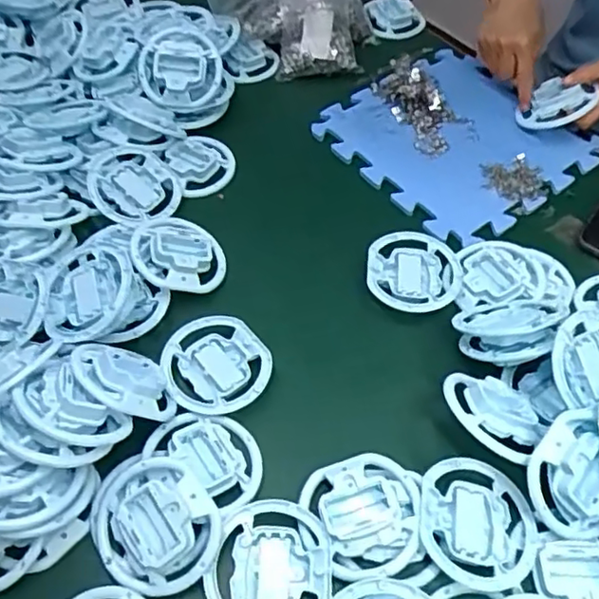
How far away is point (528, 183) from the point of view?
801mm

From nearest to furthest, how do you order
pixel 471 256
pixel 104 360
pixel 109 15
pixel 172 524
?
pixel 172 524 < pixel 104 360 < pixel 471 256 < pixel 109 15

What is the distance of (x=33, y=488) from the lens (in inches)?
19.66

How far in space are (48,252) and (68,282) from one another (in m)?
0.059

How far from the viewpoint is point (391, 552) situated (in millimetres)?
522

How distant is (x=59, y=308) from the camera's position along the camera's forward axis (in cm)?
63.0

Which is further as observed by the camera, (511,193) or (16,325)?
(511,193)

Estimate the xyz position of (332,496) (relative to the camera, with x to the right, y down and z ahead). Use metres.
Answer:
(0.028, 0.168, 0.538)

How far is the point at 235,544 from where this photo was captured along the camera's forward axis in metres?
0.524

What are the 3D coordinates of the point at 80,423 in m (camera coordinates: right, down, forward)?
(-0.181, 0.103, 0.516)

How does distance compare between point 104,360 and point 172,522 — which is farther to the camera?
point 104,360

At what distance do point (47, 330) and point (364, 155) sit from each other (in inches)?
17.89

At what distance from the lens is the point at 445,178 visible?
0.811 m

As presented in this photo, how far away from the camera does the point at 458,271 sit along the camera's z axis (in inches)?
27.68

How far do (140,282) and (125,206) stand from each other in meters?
0.140

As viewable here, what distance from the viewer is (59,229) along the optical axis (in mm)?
700

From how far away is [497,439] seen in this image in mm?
542

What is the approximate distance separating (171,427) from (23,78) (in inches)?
24.96

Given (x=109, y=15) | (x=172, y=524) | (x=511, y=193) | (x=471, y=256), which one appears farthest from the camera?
(x=109, y=15)

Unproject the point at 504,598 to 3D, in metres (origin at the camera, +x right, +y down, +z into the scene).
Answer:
(0.161, 0.235, 0.500)

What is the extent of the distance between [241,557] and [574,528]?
0.278 metres

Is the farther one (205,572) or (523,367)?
(523,367)

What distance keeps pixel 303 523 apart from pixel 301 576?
0.041 metres
